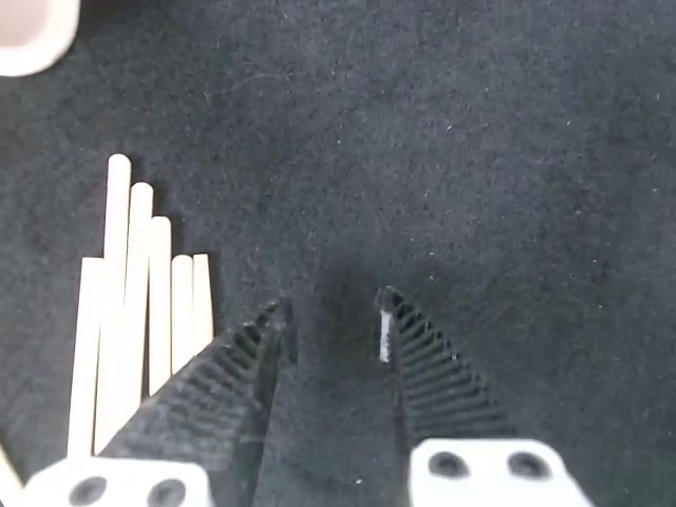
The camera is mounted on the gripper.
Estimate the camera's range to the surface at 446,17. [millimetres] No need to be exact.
148 millimetres
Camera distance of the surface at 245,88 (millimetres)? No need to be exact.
145 millimetres
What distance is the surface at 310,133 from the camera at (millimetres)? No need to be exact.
146 millimetres
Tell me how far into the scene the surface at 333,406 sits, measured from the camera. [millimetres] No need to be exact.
146 millimetres
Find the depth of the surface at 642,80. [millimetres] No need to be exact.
151 millimetres
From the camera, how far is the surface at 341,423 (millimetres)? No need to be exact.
146 millimetres
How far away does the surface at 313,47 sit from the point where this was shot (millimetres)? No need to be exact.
146 millimetres
